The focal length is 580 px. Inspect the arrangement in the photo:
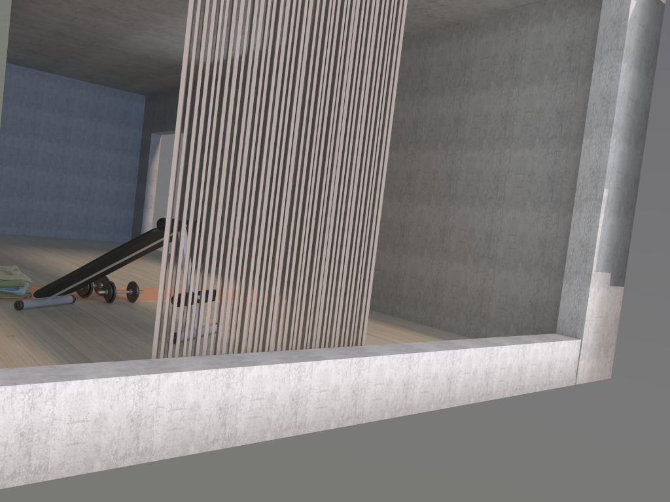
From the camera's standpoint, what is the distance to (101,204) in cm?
1056

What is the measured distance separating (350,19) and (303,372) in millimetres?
1572

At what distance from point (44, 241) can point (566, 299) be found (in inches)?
316

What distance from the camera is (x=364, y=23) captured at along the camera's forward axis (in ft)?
8.74

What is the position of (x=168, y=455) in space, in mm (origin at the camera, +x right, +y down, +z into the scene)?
(-587, 721, 2045)

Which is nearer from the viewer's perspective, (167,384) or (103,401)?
(103,401)

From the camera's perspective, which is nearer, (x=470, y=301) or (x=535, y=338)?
(x=535, y=338)

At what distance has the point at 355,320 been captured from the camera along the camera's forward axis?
9.33 feet

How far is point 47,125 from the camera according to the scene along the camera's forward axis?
984 cm

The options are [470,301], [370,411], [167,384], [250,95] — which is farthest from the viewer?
[470,301]

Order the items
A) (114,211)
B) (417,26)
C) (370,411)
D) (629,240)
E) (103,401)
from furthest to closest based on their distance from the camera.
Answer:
1. (114,211)
2. (417,26)
3. (629,240)
4. (370,411)
5. (103,401)

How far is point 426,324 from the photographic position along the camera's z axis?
5348 millimetres

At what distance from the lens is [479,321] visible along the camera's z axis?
4.91 m

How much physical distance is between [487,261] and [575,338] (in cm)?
113

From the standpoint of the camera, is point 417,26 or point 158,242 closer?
point 158,242

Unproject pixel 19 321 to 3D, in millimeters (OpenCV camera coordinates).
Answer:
(-1957, 441, 3604)

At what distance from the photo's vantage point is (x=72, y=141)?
10.1 m

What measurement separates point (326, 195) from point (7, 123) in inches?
348

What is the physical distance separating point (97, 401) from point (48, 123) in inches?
369

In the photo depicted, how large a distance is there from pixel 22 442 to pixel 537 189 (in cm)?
394

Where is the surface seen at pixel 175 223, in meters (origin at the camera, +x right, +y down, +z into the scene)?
(-0.60, -0.10, 2.18)

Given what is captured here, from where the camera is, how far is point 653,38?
4058mm

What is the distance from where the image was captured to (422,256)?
214 inches
